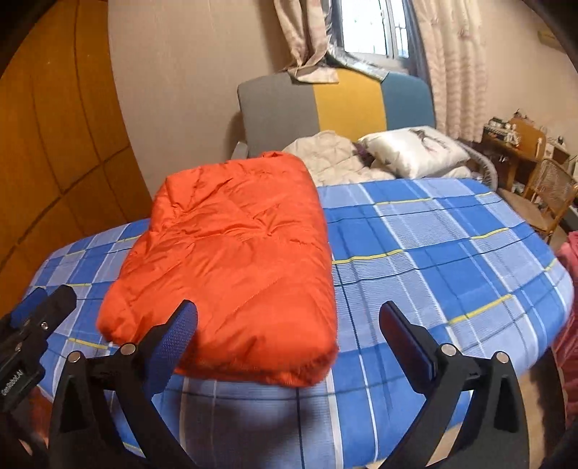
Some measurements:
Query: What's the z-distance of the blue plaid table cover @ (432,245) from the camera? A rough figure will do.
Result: 39 cm
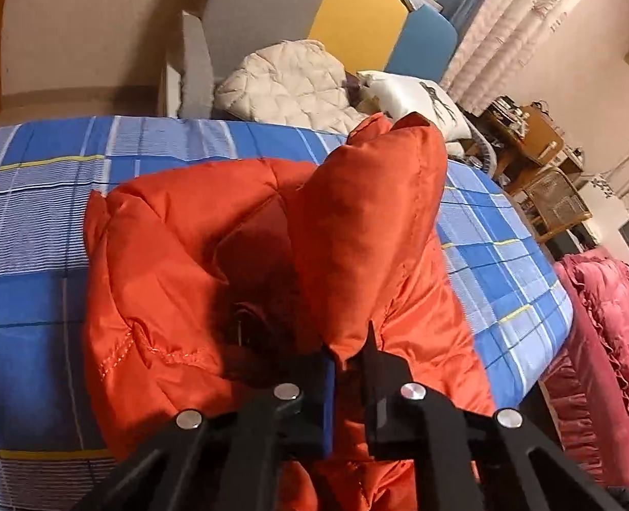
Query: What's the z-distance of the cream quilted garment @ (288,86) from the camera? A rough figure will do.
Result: 82 cm
